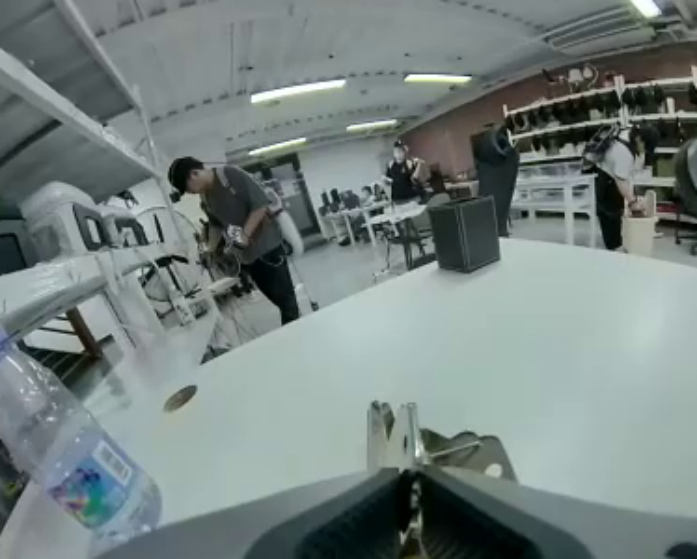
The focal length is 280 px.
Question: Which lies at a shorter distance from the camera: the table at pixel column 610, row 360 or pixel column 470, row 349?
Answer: The table at pixel column 610, row 360

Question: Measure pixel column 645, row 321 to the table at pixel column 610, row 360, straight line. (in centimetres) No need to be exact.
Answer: 9 centimeters

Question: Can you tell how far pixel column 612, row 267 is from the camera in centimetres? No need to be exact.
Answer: 32 centimeters

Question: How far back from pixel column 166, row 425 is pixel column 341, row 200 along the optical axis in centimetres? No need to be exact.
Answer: 505 centimeters

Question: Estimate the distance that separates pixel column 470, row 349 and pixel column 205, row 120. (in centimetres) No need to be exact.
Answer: 464 centimeters

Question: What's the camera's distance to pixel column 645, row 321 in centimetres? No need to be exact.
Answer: 19 centimeters

